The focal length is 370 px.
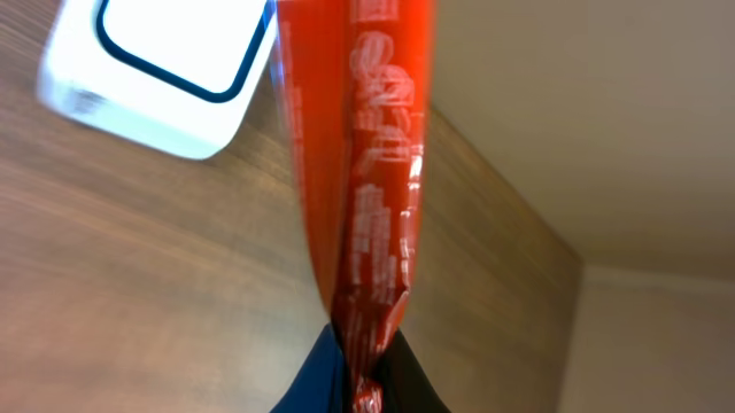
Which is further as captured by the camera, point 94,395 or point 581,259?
point 581,259

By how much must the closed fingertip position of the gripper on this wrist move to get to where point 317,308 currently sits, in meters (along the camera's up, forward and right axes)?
(-0.058, 0.241, -0.041)

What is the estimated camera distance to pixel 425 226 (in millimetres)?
433

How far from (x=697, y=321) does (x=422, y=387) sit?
755mm

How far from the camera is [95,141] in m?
0.232

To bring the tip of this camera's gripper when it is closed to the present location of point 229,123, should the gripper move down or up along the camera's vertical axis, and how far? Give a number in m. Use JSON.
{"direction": "up", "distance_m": 0.085}

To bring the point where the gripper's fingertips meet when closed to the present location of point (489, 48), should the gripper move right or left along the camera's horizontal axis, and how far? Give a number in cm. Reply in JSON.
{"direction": "right", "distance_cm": 11.2}

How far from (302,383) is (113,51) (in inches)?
7.83

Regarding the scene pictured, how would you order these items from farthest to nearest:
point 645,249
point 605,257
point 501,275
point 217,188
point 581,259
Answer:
point 581,259 → point 605,257 → point 645,249 → point 501,275 → point 217,188

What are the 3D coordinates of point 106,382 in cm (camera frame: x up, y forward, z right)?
(-11.2, 23.3, -16.3)

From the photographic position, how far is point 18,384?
20.8 centimetres

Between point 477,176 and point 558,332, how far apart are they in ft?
1.203

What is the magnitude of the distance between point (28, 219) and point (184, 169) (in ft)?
0.297

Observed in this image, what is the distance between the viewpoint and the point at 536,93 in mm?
363

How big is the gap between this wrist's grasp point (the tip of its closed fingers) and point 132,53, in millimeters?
189

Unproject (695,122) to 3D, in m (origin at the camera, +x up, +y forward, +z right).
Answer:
(0.074, 0.329, 0.296)

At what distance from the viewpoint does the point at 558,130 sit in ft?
1.325

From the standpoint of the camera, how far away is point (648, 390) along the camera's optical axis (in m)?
0.593

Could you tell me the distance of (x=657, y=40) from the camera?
0.272m

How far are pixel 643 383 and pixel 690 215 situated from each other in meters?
0.315

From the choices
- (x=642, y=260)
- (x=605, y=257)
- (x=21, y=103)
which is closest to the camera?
(x=21, y=103)

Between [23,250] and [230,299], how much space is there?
0.127m

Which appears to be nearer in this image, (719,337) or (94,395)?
(94,395)

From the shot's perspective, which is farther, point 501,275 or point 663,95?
point 501,275

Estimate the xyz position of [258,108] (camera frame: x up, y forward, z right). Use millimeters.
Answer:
(79, 303, -85)

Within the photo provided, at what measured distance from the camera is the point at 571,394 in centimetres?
66.3

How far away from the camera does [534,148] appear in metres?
0.449
